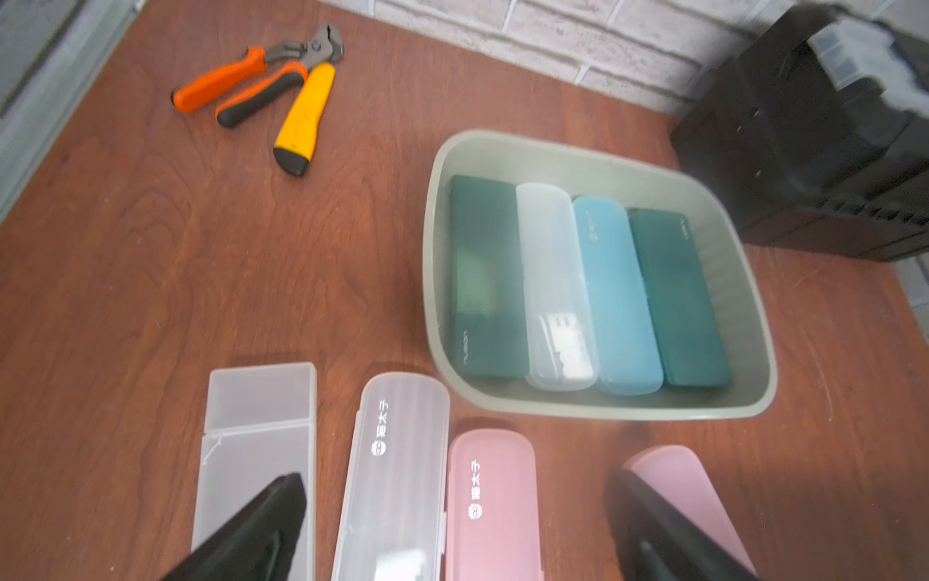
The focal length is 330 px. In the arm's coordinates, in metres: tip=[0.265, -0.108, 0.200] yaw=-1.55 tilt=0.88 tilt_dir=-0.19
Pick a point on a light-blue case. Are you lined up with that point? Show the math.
Light-blue case: pixel (627, 345)
Spot straight below the gripper: (403, 454)
Error right in the picture ≈ 0.220 m
Error up in the picture ≈ 0.092 m
Picture right, in the arm's axes = (cos(yaw), sin(yaw)) = (cos(-1.55), sin(-1.55)) = (0.021, -1.000)
Picture up, in the arm's axes = (-sin(yaw), cos(yaw)) = (1.000, 0.021)
Move = error right × picture right + error up × picture up = 0.220 × (0.021, -1.000) + 0.092 × (1.000, 0.021) = (0.097, -0.218) m
Goal = tip + move = (0.265, -0.108) + (0.097, -0.218) = (0.362, -0.326) m
Distance to move = √(0.097² + (-0.218)²) = 0.239 m
Lined up (within 0.02 m)? 0.239 ≥ 0.02, so no
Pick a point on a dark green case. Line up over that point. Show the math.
Dark green case: pixel (695, 364)
Spot straight below the gripper: (403, 454)
Error right in the picture ≈ 0.290 m
Error up in the picture ≈ 0.077 m
Picture right, in the arm's axes = (cos(yaw), sin(yaw)) = (cos(-1.55), sin(-1.55)) = (0.021, -1.000)
Picture up, in the arm's axes = (-sin(yaw), cos(yaw)) = (1.000, 0.021)
Move = error right × picture right + error up × picture up = 0.290 × (0.021, -1.000) + 0.077 × (1.000, 0.021) = (0.083, -0.288) m
Goal = tip + move = (0.265, -0.108) + (0.083, -0.288) = (0.348, -0.396) m
Distance to move = √(0.083² + (-0.288)²) = 0.300 m
Lined up before moving (within 0.02 m)? 0.300 ≥ 0.02, so no
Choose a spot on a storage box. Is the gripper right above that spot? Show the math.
Storage box: pixel (482, 154)
Spot straight below the gripper: (403, 454)
Error right in the picture ≈ 0.063 m
Error up in the picture ≈ 0.272 m
Picture right, in the arm's axes = (cos(yaw), sin(yaw)) = (cos(-1.55), sin(-1.55)) = (0.021, -1.000)
Picture up, in the arm's axes = (-sin(yaw), cos(yaw)) = (1.000, 0.021)
Move = error right × picture right + error up × picture up = 0.063 × (0.021, -1.000) + 0.272 × (1.000, 0.021) = (0.273, -0.057) m
Goal = tip + move = (0.265, -0.108) + (0.273, -0.057) = (0.538, -0.165) m
Distance to move = √(0.273² + (-0.057)²) = 0.279 m
Lined up (within 0.02 m)? 0.279 ≥ 0.02, so no
